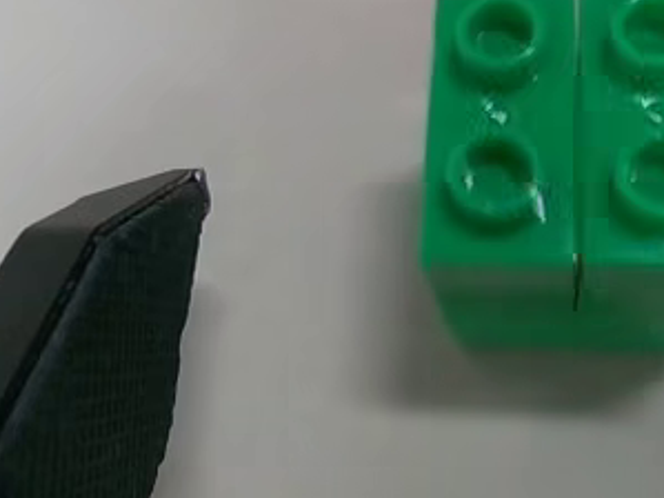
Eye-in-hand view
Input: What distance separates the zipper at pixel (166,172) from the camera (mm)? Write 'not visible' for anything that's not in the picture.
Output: not visible
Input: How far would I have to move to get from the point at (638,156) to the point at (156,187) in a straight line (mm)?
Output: About 50 millimeters apart.
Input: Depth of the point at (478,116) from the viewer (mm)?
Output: Its depth is about 91 millimeters.
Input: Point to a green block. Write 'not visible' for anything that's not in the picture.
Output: (589,158)
